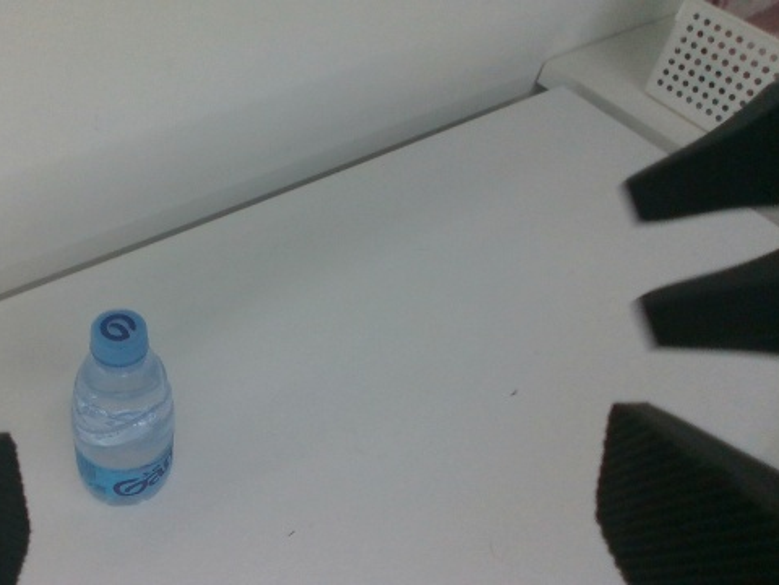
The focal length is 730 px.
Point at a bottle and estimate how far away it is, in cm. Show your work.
Position in the image: (122, 413)
Edge pixels: (73, 407), (172, 407)
Size in the image = 172 - 73 = 99 px
True size ≈ 6.1 cm
Depth = focal length × true size / size in the image = 730 × 6.1 / 99 = 45.0 cm
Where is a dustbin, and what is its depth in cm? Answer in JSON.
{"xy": [735, 59], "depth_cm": 89.2}
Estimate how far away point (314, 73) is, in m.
0.739
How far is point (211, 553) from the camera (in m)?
0.505
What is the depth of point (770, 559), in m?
0.080
